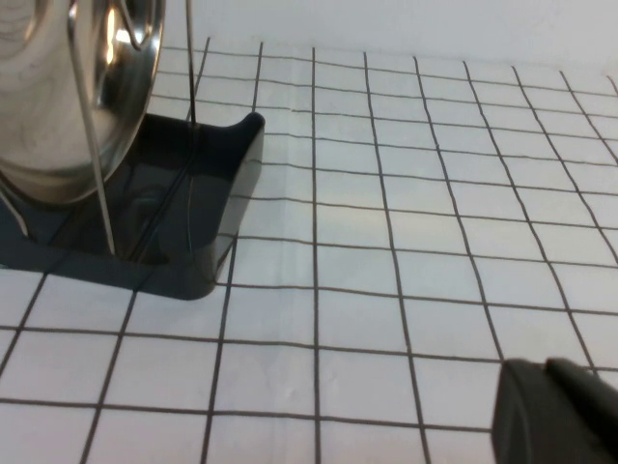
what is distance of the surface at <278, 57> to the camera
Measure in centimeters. ~54.3 cm
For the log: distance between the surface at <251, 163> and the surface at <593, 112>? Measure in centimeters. ~34.8 cm
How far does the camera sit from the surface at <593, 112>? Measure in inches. ~21.1 in
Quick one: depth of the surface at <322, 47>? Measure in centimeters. ~56.9 cm
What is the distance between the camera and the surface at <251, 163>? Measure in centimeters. ~37.2 cm
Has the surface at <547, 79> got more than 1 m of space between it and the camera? no
